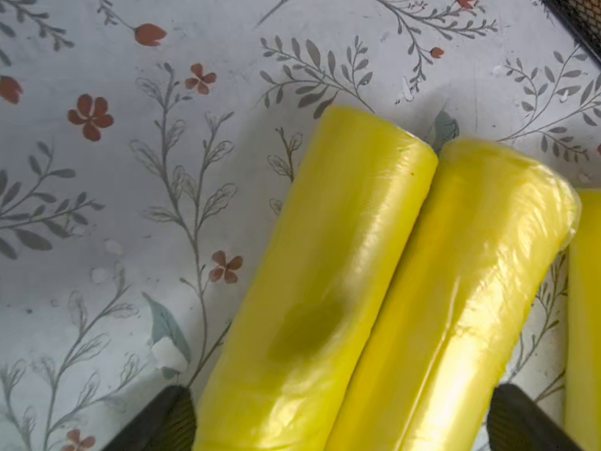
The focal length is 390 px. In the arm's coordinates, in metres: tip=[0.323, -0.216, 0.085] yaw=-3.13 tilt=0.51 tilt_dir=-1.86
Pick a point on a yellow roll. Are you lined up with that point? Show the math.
Yellow roll: pixel (274, 393)
Spot straight below the gripper: (331, 343)
Offset right in the picture ≈ -0.019 m
Offset up in the picture ≈ -0.013 m
Picture right, in the arm's axes = (cos(yaw), sin(yaw)) = (cos(-3.13), sin(-3.13)) = (-1.000, -0.012)
Picture up, in the arm's axes = (-sin(yaw), cos(yaw)) = (0.012, -1.000)
Move = offset right · picture right + offset up · picture up = -0.019 · (-1.000, -0.012) + (-0.013) · (0.012, -1.000) = (0.019, 0.013) m
New position = tip + move = (0.323, -0.216) + (0.019, 0.013) = (0.342, -0.203) m
Length of the move = √(0.019² + 0.013²) = 0.023 m
Lined up (within 0.02 m)? 0.023 ≥ 0.02, so no
